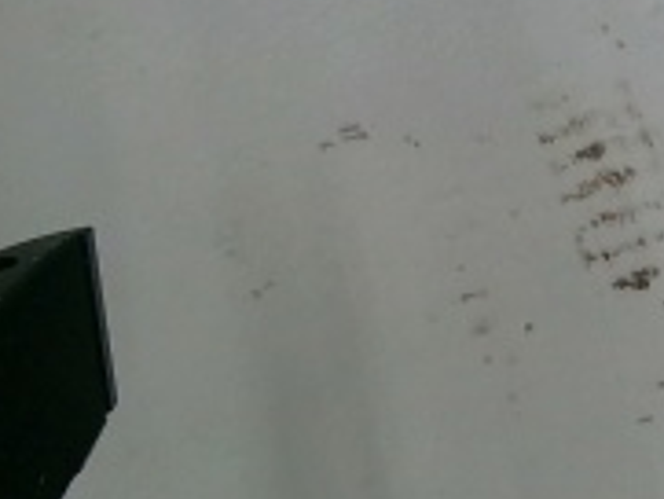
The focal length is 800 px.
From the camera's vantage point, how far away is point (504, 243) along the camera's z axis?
251 mm

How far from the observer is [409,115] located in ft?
0.857

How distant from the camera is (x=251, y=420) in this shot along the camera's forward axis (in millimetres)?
234

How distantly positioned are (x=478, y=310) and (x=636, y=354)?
0.168 ft

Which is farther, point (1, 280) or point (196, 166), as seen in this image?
point (196, 166)

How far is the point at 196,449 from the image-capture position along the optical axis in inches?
9.09

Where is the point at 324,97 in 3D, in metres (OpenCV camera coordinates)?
(-0.002, -0.050, 0.262)

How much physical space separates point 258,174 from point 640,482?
0.148 m

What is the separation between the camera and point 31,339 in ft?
0.276

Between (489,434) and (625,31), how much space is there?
0.493 feet

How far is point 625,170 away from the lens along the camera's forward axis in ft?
0.852

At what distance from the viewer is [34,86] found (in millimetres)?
258

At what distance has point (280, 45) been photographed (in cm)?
26.6

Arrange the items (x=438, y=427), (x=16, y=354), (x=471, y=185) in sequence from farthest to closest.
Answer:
(x=471, y=185)
(x=438, y=427)
(x=16, y=354)

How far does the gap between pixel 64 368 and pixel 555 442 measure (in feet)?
0.585

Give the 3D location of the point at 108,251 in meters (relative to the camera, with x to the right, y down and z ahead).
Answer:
(-0.066, 0.000, 0.245)

